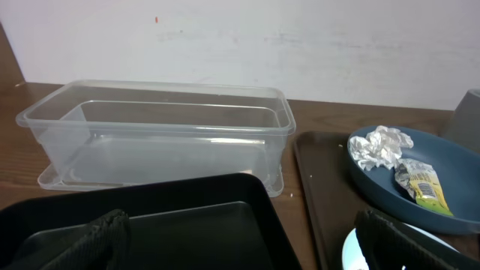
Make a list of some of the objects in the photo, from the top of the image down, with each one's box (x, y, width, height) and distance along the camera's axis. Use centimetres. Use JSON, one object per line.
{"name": "clear plastic container", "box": [16, 80, 280, 116], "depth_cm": 28.4}
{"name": "crumpled white paper", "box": [349, 125, 64, 46], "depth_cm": 37.2}
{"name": "blue plate", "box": [348, 127, 132, 108], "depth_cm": 36.4}
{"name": "brown serving tray", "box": [294, 131, 186, 139], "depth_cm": 32.7}
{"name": "crumpled snack wrapper", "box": [394, 158, 59, 58], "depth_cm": 32.8}
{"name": "black plastic tray", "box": [0, 174, 301, 95], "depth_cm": 28.9}

